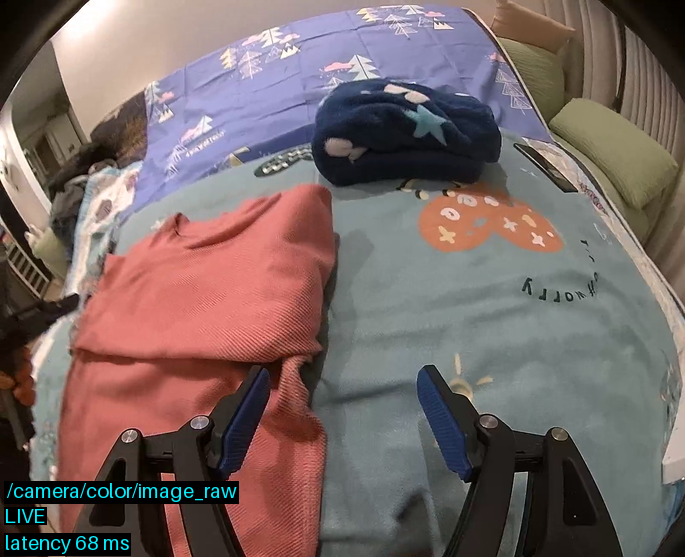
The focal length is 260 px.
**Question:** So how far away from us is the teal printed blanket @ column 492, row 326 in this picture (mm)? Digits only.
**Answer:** 148

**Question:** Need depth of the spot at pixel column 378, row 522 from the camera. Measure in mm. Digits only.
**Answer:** 96

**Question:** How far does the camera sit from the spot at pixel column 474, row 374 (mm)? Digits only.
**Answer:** 133

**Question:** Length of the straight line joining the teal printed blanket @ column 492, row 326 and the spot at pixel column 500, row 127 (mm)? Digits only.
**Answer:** 553

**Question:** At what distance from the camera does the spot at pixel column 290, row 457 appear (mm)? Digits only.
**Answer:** 119

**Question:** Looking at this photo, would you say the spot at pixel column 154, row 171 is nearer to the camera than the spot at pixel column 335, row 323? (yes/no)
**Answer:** No

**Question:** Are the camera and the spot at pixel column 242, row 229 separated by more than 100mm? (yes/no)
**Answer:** Yes

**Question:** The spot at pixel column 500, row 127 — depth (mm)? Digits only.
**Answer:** 421

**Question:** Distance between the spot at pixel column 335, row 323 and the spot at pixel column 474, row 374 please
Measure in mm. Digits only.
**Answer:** 92

